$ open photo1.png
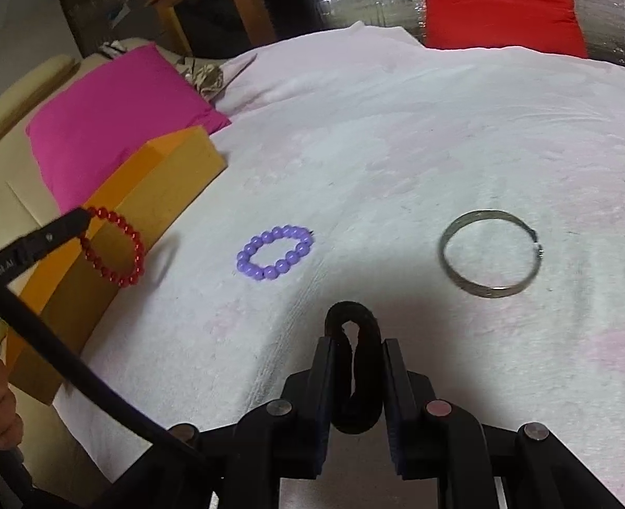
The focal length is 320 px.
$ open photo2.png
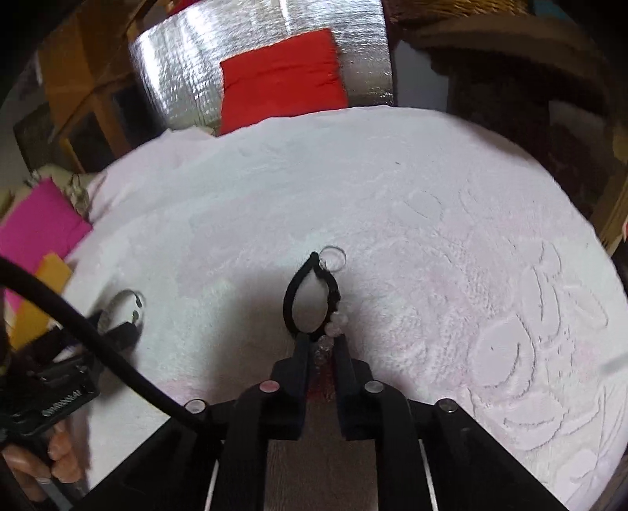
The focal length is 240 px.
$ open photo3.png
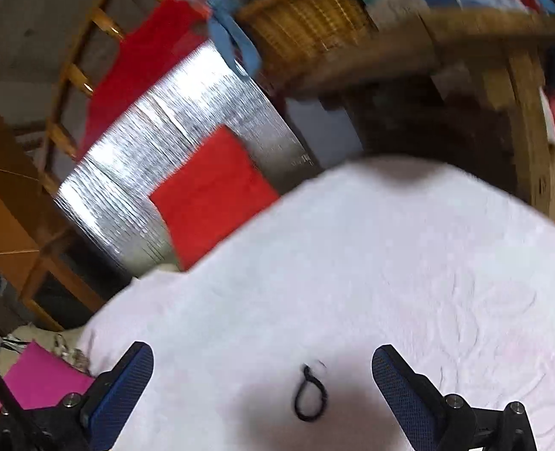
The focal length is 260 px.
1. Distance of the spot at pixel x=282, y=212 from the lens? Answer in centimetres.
~64.7 centimeters
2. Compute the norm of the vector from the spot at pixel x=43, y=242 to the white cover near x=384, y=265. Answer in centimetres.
~123.0 centimeters
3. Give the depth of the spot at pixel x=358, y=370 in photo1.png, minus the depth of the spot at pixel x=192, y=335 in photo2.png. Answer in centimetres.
-5.1 centimeters
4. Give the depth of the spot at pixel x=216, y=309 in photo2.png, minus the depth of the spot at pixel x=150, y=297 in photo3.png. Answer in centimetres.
-51.2 centimeters
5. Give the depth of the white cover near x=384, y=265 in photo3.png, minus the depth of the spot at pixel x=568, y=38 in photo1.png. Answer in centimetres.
-11.3 centimeters
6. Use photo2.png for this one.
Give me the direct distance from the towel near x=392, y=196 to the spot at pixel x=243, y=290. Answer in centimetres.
~15.9 centimeters
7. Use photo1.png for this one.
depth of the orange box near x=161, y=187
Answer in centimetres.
~31.8 centimeters
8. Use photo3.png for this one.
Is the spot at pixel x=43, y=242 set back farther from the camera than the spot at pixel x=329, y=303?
yes
